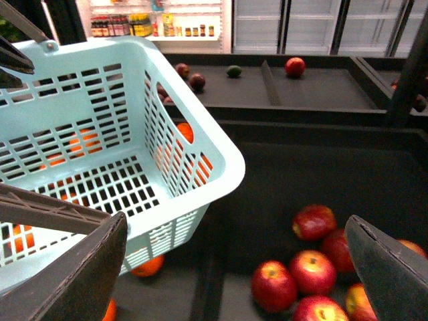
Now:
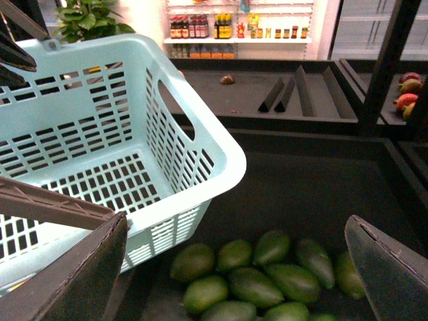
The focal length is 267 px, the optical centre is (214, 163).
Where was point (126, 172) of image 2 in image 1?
[124, 174]
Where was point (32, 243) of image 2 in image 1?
[29, 246]
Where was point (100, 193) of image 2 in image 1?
[98, 195]
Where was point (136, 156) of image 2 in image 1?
[134, 158]
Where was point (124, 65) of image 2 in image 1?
[122, 67]
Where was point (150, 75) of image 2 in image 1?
[148, 77]
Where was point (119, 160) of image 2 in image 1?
[117, 162]
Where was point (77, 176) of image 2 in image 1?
[74, 178]
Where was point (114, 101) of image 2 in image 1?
[112, 103]
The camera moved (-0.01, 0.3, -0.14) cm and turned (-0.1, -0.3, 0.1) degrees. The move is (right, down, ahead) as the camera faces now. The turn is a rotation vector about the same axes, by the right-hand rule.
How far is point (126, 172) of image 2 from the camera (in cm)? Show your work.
Match in image 1: (124, 174)
Lens distortion: small
Corrected for the turn = (124, 174) rotated by (0.1, 0.3, -0.1) degrees = (126, 174)
Shift in y = 174 - 172 = 2 px, too small to triangulate
Depth ≈ 46.2 cm
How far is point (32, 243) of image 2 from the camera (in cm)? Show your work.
Match in image 1: (29, 246)
Lens distortion: small
Corrected for the turn = (29, 246) rotated by (0.1, 0.3, -0.1) degrees = (31, 246)
Shift in y = 246 - 243 = 3 px, too small to triangulate
Depth ≈ 37.3 cm
